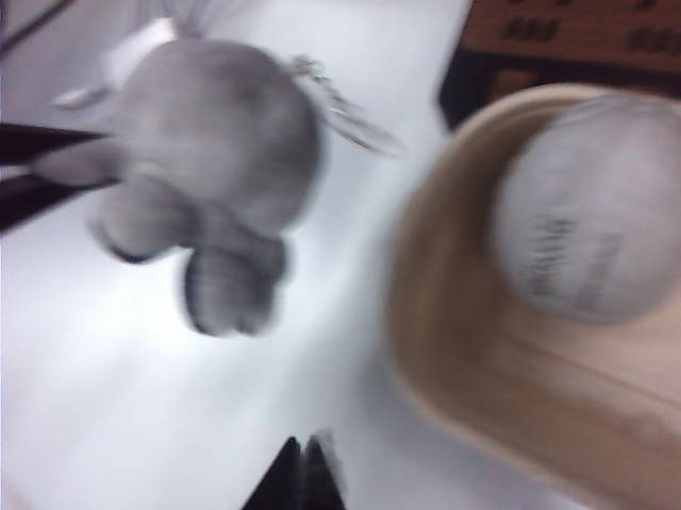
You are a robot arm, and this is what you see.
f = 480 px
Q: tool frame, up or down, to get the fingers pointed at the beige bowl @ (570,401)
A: down
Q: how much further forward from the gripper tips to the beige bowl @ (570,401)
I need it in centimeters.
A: 6.2
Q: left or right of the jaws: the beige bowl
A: right
